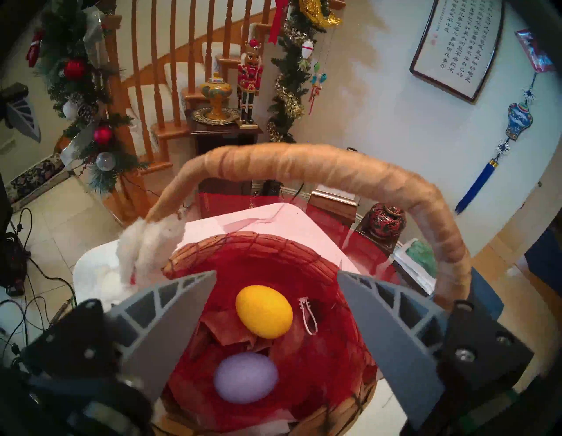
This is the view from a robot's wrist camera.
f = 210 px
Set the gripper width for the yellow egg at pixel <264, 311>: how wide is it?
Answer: approximately 5.4 centimetres
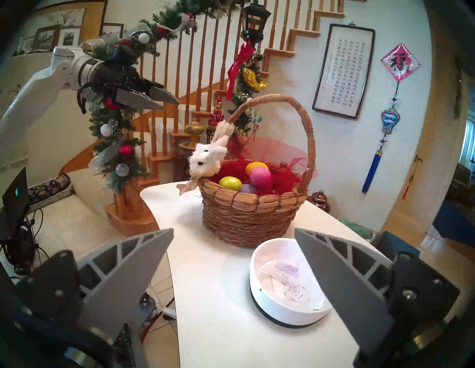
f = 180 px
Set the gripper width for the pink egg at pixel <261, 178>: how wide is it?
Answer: approximately 3.9 centimetres
